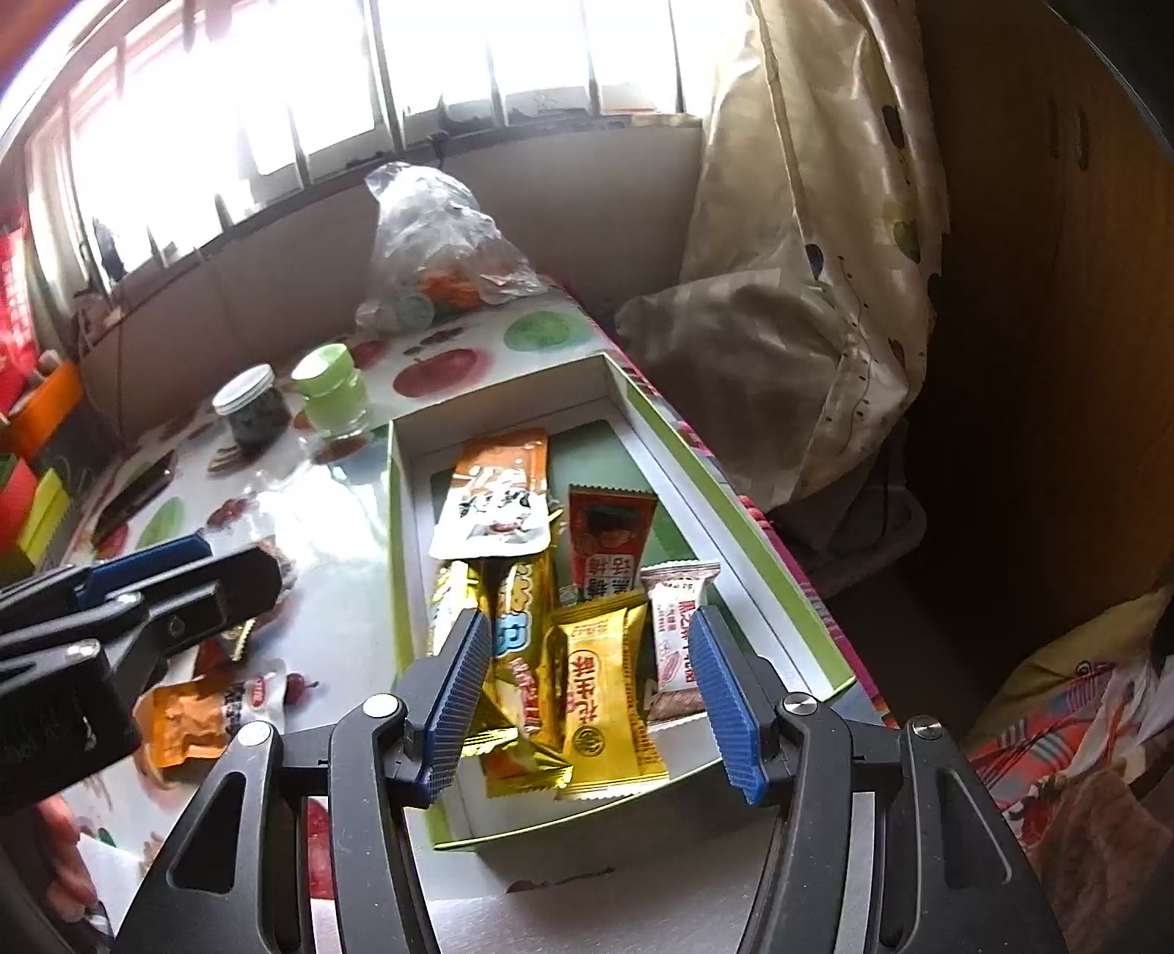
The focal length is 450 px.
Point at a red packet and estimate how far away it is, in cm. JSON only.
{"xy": [606, 540], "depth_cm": 18.8}
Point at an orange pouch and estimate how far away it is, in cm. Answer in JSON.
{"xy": [500, 492], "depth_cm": 22.6}
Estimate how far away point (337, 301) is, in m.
0.52
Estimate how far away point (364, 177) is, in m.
0.44
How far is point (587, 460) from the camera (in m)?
0.27
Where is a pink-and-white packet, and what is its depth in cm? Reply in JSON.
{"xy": [676, 624], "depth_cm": 16.6}
